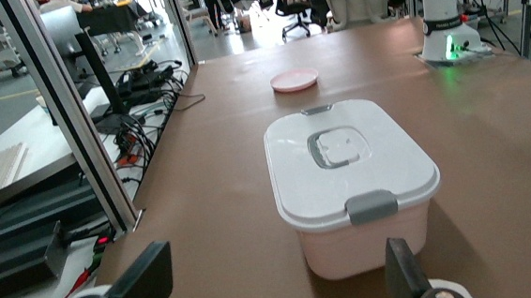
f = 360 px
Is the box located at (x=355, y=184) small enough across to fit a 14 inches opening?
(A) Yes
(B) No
(A) Yes
